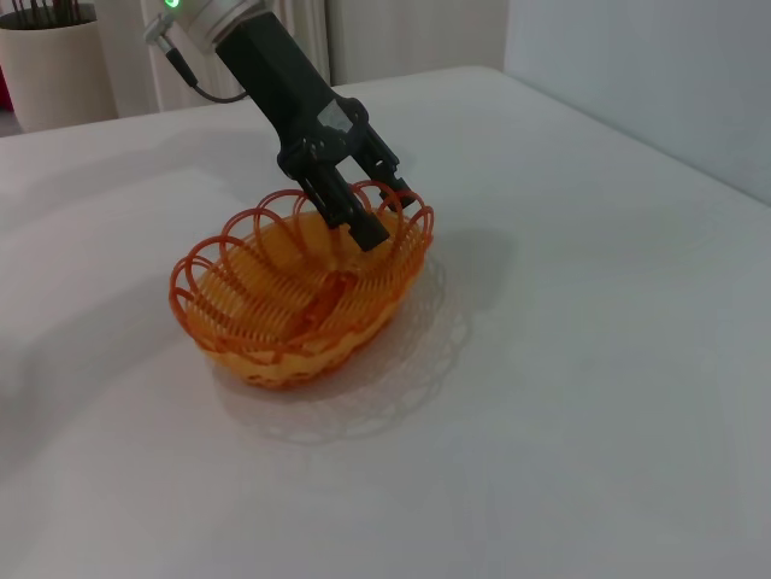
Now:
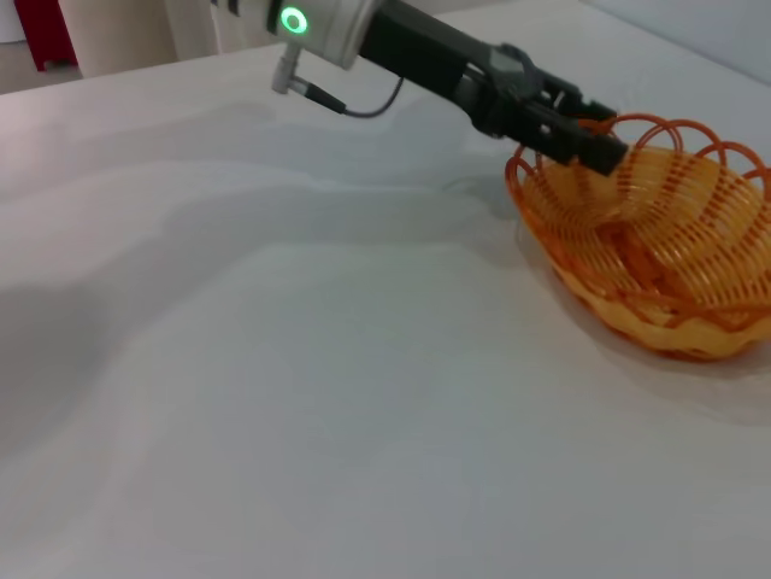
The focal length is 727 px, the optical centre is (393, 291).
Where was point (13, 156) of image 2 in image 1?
out of view
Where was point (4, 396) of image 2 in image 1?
out of view
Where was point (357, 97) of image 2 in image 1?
hidden
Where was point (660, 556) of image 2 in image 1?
out of view
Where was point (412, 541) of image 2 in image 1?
out of view
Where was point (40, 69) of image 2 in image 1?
out of view
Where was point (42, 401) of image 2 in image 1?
out of view
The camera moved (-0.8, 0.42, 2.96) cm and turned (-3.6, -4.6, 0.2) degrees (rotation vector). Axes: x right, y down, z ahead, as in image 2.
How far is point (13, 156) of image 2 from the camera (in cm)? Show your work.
In image 1: out of view, so can't triangulate
Depth by eye ≈ 52.1 cm
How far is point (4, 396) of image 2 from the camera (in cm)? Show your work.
In image 1: out of view, so can't triangulate
Depth by eye ≈ 33.0 cm
